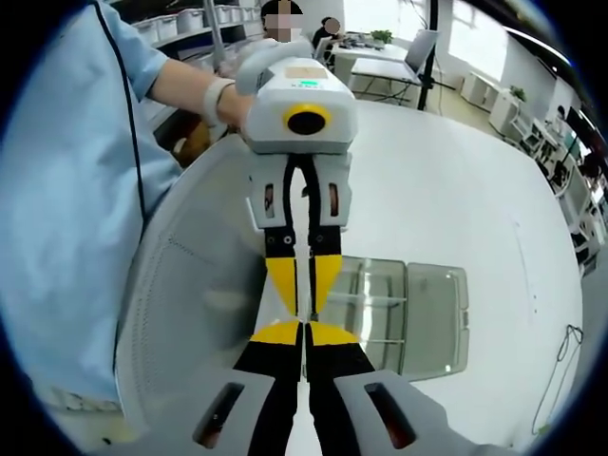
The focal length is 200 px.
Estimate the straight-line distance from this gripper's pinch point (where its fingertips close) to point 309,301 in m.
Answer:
0.15

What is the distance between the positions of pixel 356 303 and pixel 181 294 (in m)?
0.24

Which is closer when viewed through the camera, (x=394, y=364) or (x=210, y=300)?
(x=394, y=364)

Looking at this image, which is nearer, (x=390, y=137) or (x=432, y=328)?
(x=432, y=328)

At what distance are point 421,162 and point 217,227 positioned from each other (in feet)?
1.50

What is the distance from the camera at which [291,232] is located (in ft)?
0.48

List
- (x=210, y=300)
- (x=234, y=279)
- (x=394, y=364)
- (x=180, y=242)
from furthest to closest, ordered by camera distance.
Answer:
(x=234, y=279)
(x=210, y=300)
(x=180, y=242)
(x=394, y=364)

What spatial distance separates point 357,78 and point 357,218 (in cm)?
245.2

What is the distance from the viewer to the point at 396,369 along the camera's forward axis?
184 millimetres

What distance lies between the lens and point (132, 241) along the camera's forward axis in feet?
0.51

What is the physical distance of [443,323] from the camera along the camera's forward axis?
0.21 m

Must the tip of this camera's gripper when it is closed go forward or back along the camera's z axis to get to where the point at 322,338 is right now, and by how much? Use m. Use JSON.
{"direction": "back", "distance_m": 0.039}

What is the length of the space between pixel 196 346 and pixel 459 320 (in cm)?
37.9

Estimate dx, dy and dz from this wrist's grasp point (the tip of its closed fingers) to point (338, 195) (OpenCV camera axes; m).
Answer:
(0.022, -0.091, 0.026)

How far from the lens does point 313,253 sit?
145mm

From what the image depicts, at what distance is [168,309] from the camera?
0.656 ft

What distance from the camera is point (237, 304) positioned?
11.82 inches

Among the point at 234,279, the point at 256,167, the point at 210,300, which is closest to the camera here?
the point at 256,167

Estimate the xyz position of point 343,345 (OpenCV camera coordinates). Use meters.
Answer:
(0.018, 0.050, 0.079)

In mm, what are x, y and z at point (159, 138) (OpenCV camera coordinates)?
(-1011, -660, 1018)

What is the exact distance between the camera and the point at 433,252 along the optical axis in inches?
11.55

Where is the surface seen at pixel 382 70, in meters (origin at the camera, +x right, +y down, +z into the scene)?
(0.303, -0.629, 0.548)

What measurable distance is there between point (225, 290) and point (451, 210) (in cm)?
44.8

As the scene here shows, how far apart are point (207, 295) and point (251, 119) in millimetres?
247

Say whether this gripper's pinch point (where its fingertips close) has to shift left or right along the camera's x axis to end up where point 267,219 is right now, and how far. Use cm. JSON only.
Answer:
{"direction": "left", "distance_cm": 3.1}

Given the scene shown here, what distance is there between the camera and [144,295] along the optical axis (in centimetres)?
17.0

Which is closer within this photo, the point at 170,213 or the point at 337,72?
the point at 170,213
